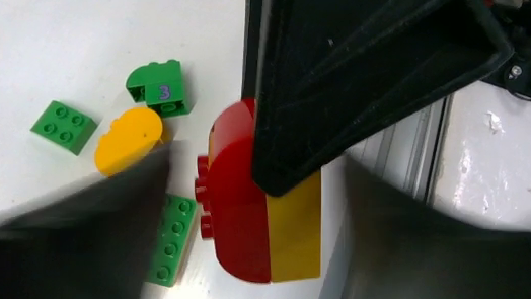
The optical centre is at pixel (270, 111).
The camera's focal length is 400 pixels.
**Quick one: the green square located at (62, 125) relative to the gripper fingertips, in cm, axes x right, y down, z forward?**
(-16.7, -0.5, 17.9)

